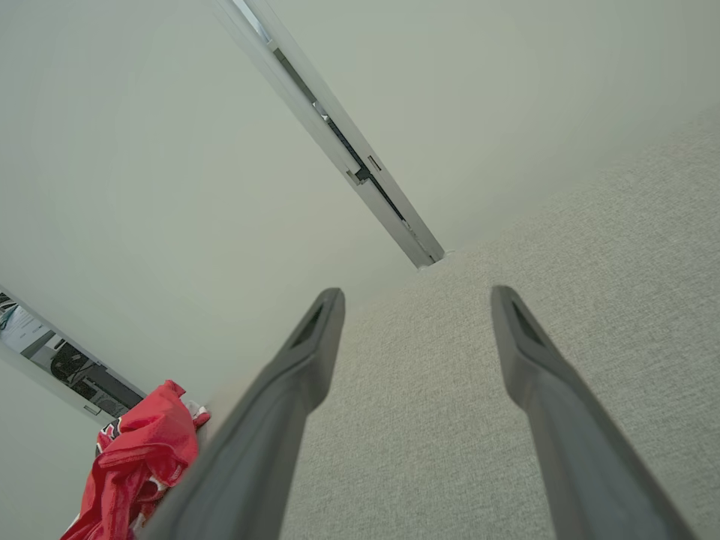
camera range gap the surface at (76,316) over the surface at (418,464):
32.3 in
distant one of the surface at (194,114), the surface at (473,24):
The surface at (194,114)
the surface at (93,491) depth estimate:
17.8 in
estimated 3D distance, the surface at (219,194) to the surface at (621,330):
30.6 in
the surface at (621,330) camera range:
8.7 in
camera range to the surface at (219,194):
32.1 in
